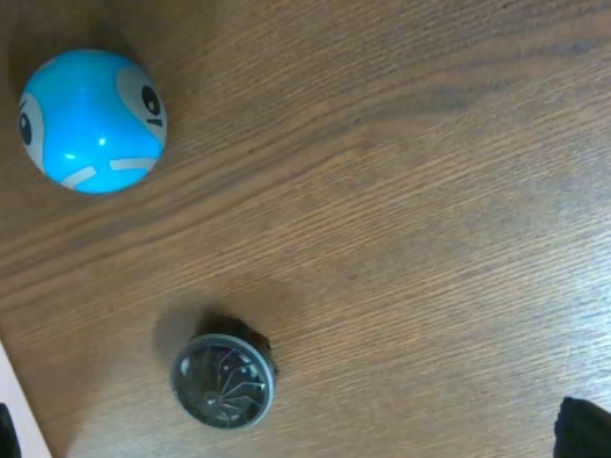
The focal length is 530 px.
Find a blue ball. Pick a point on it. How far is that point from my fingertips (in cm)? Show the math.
Where the fingertips would meet: pixel (270, 433), depth ≈ 9.5 cm
Blue ball: pixel (92, 112), depth ≈ 20.5 cm
Ahead = object depth − fingertip depth = 20.5 − 9.5 = 11.0 cm
Right of the fingertips ≈ -6.9 cm
Down from the fingertips ≈ -8.4 cm
Total distance = √(ahead² + right² + down²) = √(11.0² + (-6.9)² + (-8.4)²) = 15.5 cm
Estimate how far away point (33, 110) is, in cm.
20.9
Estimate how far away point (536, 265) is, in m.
0.242
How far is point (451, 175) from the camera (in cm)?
24.0
